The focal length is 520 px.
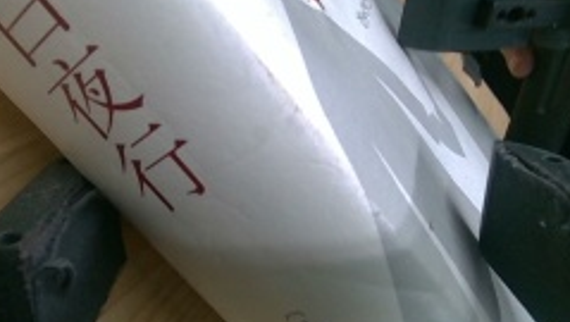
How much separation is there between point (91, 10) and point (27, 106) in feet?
0.062

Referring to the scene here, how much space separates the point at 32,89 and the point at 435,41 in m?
0.108

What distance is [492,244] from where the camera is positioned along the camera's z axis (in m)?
0.089

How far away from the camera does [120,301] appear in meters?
0.100

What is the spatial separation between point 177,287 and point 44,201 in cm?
4.9

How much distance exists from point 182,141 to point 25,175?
0.162 ft

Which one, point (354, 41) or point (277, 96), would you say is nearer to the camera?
point (277, 96)

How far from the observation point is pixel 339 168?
6.7 cm

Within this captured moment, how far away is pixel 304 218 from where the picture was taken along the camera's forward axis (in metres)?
0.068

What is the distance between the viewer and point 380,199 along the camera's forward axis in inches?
2.83

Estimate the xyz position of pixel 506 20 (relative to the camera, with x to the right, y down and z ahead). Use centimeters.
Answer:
(6.0, -3.9, 14.5)

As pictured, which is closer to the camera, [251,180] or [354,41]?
[251,180]

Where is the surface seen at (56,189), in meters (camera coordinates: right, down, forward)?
(-0.032, 0.004, 0.070)

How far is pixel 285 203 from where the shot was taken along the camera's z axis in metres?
0.067

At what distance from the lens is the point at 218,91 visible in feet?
0.204

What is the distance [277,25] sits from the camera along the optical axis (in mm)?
68

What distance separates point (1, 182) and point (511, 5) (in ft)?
0.433

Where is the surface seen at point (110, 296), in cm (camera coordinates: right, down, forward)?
(-3.4, 2.7, 9.9)

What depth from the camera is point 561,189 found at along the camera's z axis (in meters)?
0.073

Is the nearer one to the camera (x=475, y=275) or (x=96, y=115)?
(x=96, y=115)
